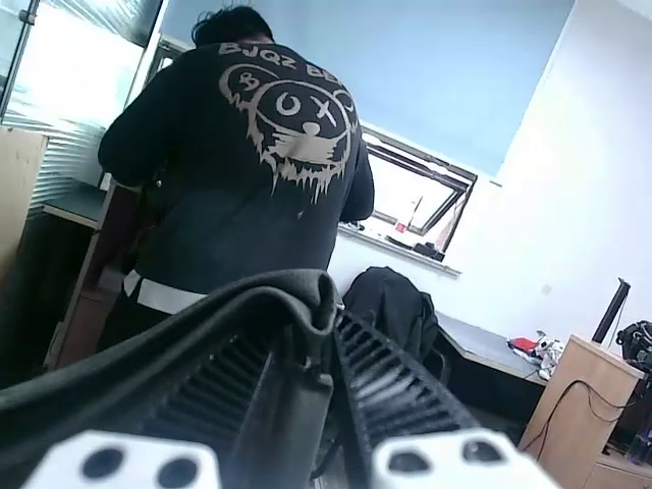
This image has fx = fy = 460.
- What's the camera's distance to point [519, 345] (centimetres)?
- 222.7 centimetres
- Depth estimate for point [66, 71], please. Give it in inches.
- 58.0 inches
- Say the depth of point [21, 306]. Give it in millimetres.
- 1700 millimetres
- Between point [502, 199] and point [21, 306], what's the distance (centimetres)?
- 216.8 centimetres
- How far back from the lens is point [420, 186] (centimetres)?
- 231.7 centimetres
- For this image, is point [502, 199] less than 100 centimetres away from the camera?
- no
